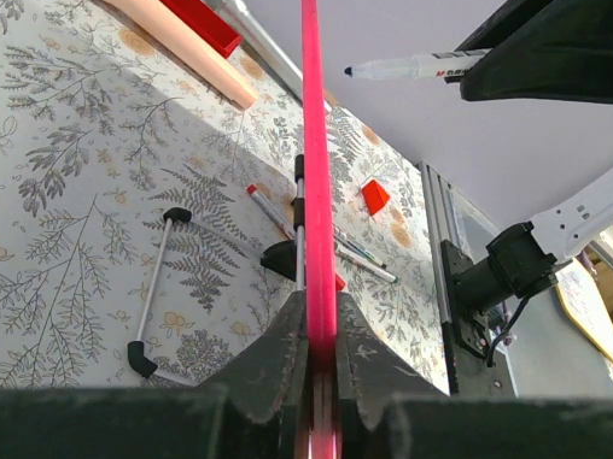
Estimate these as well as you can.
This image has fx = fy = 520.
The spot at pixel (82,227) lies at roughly 380 mm from the camera.
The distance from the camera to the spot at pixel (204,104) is 582 mm.
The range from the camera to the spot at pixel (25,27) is 465 mm.
